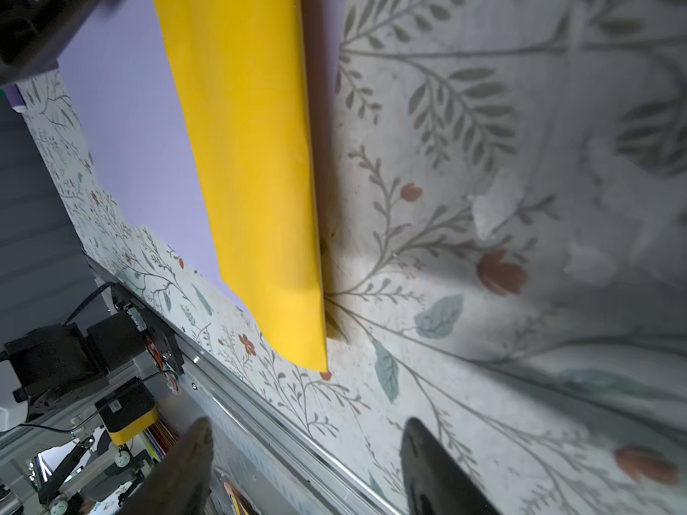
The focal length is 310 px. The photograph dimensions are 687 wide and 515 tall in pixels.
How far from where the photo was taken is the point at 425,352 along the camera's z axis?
119 millimetres

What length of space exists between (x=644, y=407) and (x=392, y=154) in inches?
3.42

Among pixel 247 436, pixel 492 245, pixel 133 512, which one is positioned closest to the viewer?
pixel 133 512

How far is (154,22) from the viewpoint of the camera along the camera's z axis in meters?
0.138

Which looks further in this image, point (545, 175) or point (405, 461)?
point (405, 461)

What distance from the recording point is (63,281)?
1.819ft

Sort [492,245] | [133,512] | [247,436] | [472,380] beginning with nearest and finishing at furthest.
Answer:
[133,512] → [492,245] → [472,380] → [247,436]

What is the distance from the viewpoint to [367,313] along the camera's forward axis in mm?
130

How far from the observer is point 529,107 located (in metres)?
0.073

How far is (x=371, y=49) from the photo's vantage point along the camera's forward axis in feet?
0.286

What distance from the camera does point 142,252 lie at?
0.304m

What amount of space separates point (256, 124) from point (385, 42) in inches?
1.96

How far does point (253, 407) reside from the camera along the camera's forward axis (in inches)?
10.43

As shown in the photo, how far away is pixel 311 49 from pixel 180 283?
9.14 inches

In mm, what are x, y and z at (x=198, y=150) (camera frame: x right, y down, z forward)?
(-76, -51, 153)

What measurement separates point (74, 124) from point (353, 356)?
0.347m

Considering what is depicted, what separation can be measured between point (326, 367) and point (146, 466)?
54.88 inches

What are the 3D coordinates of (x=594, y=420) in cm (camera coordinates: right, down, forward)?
(6.7, 4.2, 9.2)

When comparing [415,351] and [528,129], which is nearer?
[528,129]

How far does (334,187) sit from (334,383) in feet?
0.336

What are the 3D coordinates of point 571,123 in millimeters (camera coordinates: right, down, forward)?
(47, -26, 70)

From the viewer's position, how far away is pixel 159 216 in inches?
9.15
